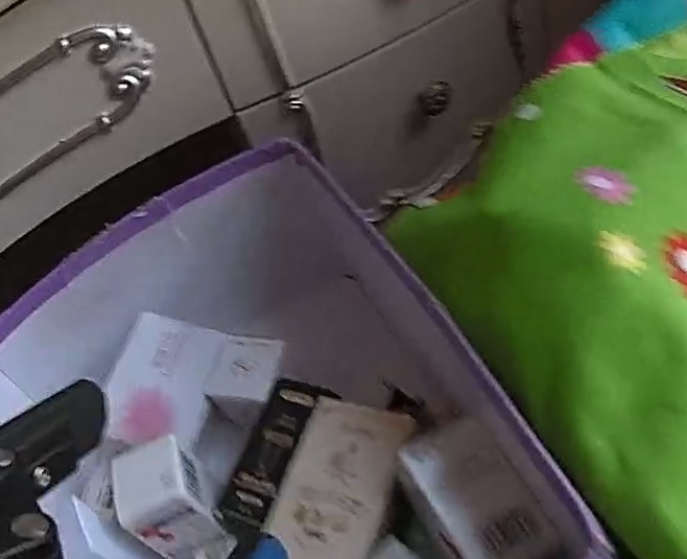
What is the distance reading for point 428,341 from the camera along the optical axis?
289 millimetres

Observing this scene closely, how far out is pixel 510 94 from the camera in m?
0.539

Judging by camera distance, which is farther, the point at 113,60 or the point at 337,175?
the point at 337,175

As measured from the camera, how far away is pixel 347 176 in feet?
1.638

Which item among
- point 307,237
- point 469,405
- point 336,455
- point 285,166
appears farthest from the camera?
point 307,237

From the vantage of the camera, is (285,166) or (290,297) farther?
(290,297)

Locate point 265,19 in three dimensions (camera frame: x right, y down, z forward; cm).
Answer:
(-5.8, -17.1, 40.1)

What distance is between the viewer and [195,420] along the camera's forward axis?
0.354 meters

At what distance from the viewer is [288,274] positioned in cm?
43.4

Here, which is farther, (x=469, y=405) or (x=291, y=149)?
(x=291, y=149)

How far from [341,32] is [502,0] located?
0.150 meters

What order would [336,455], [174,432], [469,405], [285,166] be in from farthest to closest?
[285,166], [174,432], [336,455], [469,405]

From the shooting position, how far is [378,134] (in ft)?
1.603

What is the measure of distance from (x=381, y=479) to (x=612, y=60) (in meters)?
0.231

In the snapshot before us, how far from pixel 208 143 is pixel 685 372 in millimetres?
360

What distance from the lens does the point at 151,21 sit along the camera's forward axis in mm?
382

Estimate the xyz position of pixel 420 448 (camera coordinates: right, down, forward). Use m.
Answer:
(0.032, 0.071, 0.265)

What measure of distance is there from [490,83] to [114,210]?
31.9 cm

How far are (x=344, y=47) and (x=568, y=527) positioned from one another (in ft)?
1.165

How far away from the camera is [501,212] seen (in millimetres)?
251

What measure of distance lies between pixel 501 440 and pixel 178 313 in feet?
0.833

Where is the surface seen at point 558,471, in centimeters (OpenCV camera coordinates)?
(6.8, 6.2, 19.1)

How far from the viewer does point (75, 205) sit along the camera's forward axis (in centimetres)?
44.5
